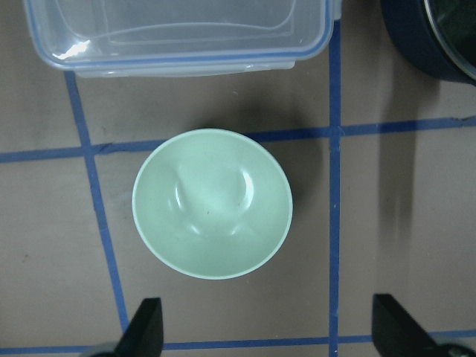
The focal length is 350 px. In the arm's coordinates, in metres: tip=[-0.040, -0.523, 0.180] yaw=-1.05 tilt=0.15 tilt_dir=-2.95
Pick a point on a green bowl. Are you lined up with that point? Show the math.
Green bowl: pixel (213, 201)
Going straight down, the gripper lands at: (260, 195)
Error right in the picture ≈ -0.048 m
Error up in the picture ≈ -0.011 m
Picture right, in the arm's axes = (cos(yaw), sin(yaw)) = (cos(-1.05), sin(-1.05)) = (0.498, -0.867)
Picture up, in the arm's axes = (-sin(yaw), cos(yaw)) = (0.867, 0.498)
Move = error right × picture right + error up × picture up = -0.048 × (0.498, -0.867) + (-0.011) × (0.867, 0.498) = (-0.033, 0.036) m
Target = tip + move = (-0.040, -0.523) + (-0.033, 0.036) = (-0.073, -0.487) m
Distance to move = √((-0.033)² + 0.036²) = 0.049 m
Lined up (within 0.02 m)? 0.049 ≥ 0.02, so no
